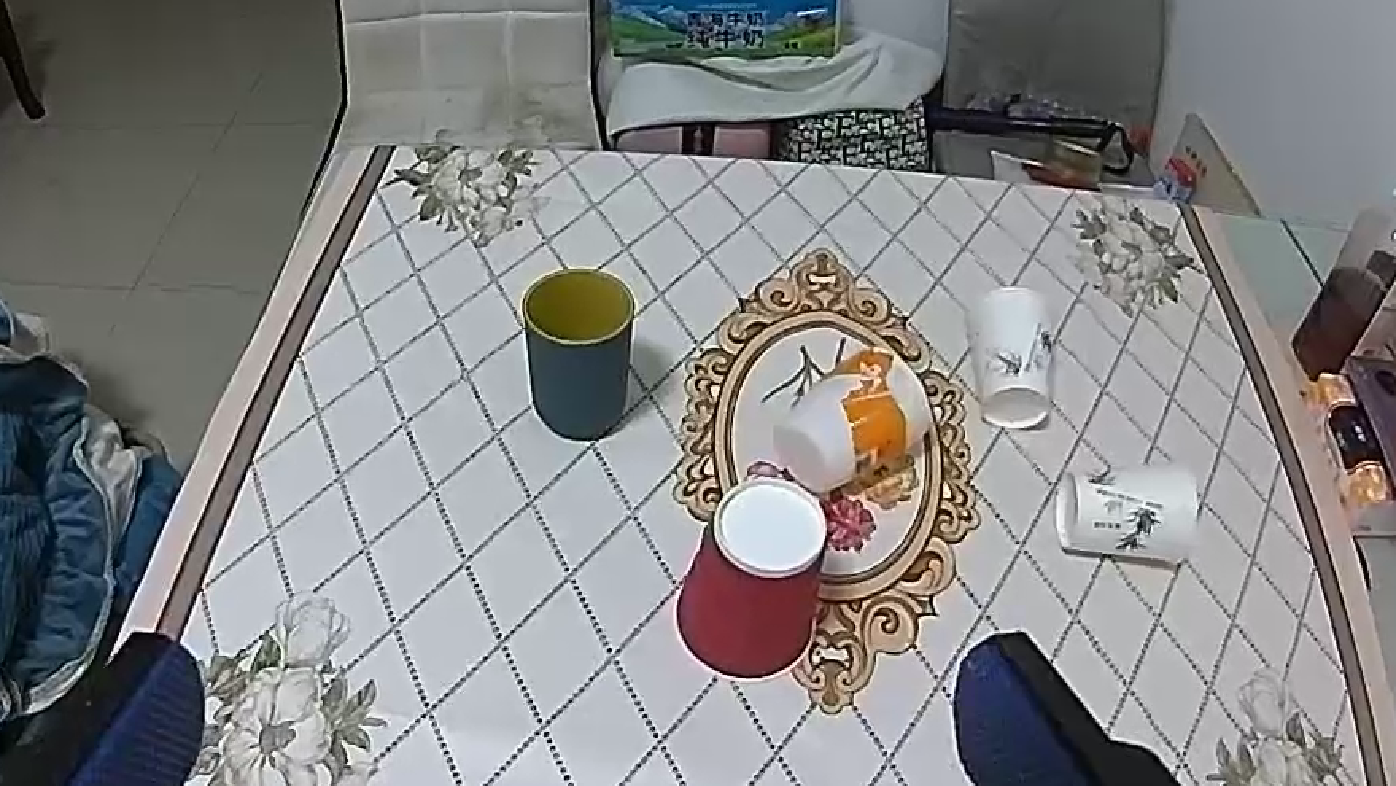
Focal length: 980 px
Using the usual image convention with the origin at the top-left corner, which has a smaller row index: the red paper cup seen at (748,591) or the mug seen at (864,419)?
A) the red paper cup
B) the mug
B)
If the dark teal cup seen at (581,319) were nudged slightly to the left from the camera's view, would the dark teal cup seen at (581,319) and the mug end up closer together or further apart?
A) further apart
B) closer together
A)
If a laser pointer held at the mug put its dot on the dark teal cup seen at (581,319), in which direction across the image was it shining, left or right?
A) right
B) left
B)
